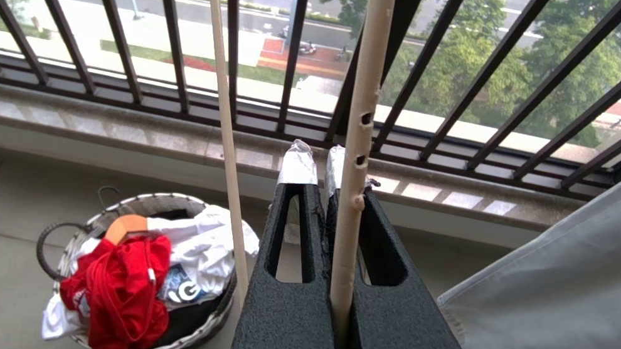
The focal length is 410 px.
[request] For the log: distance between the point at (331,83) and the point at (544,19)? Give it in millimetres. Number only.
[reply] 432
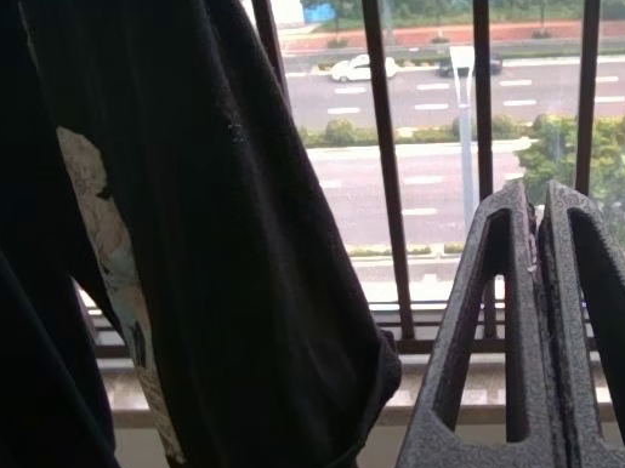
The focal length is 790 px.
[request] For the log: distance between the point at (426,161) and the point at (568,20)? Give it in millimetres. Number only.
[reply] 264
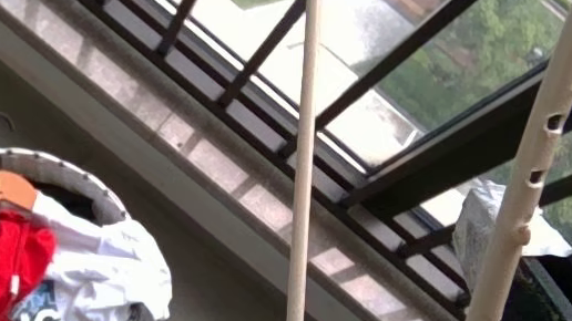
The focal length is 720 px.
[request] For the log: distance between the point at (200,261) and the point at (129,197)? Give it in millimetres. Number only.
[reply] 184
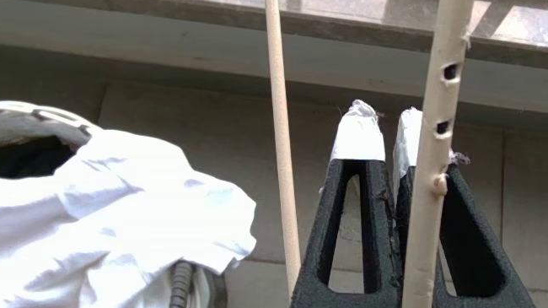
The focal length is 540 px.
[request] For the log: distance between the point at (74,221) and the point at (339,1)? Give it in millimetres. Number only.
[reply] 313
